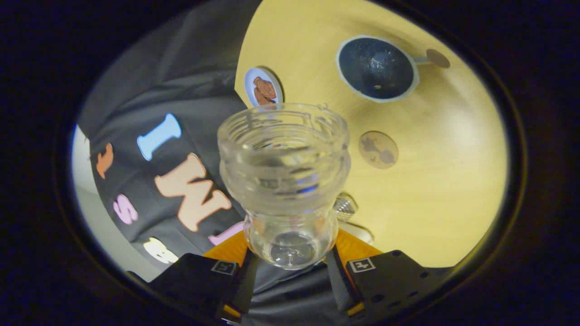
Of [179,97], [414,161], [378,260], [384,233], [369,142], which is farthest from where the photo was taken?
[179,97]

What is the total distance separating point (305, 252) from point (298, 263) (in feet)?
0.040

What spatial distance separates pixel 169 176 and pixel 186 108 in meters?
0.414

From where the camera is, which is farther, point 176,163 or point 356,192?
point 176,163

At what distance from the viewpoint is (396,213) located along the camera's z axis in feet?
0.949

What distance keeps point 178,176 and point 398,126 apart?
83.3 centimetres

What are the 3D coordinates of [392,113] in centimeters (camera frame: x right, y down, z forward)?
(15.5, -10.0, 18.0)

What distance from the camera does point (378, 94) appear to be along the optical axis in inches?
4.17

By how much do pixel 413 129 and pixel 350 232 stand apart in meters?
0.404

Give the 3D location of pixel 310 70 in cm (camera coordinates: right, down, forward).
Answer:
(3.3, -23.0, 23.9)

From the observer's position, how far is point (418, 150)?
0.582 ft

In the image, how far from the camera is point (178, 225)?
0.542 m

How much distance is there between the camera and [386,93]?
0.356ft

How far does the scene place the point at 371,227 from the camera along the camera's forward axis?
401 millimetres

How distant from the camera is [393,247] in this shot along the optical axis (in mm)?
361

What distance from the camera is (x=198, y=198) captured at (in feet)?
1.976

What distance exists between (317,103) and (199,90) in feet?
2.378

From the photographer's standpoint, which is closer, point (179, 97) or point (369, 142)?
point (369, 142)

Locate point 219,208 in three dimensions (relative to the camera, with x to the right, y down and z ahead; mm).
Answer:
(-365, 223, 640)

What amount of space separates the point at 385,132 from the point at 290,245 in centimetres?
24.2

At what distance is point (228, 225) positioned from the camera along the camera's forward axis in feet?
2.133

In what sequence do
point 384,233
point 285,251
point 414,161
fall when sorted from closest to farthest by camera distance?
point 285,251 < point 414,161 < point 384,233

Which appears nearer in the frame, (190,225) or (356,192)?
(356,192)
